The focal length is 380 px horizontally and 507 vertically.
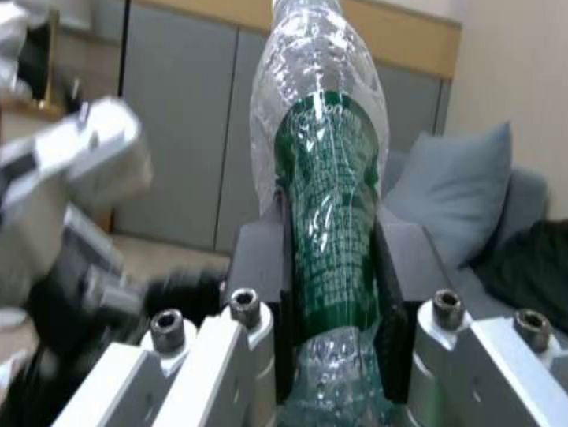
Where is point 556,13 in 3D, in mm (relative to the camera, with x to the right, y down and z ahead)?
(916, -503, 1268)

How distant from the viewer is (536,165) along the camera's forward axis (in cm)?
127.7

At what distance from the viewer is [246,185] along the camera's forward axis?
194.2 centimetres

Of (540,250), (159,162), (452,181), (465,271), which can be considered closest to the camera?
(540,250)

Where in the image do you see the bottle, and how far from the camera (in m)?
(324, 184), 0.114 m

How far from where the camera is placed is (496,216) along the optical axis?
1175mm

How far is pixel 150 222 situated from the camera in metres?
1.923

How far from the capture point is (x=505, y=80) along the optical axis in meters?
1.510

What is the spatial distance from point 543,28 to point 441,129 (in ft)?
2.307

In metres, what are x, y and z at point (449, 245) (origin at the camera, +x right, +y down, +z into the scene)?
(0.523, 0.077, 1.196)

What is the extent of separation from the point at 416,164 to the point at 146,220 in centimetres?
128.4

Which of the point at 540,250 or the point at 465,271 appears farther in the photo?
the point at 465,271

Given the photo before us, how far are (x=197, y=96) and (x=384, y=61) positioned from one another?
36.43 inches

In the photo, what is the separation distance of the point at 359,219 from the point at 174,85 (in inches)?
72.59

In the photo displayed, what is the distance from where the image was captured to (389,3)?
187.8cm

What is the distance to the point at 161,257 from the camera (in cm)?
185.0

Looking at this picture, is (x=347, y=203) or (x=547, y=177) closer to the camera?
(x=347, y=203)

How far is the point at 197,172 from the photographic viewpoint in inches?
74.72
